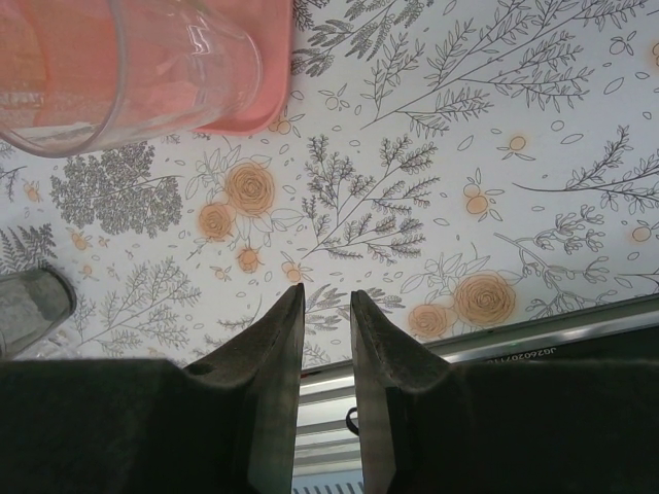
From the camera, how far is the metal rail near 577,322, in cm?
26.1 centimetres
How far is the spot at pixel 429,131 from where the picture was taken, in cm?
25.0 centimetres
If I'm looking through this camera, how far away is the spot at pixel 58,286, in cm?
36.6 centimetres
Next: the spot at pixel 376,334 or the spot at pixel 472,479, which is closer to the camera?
the spot at pixel 472,479
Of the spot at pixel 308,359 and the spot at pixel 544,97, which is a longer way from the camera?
the spot at pixel 308,359
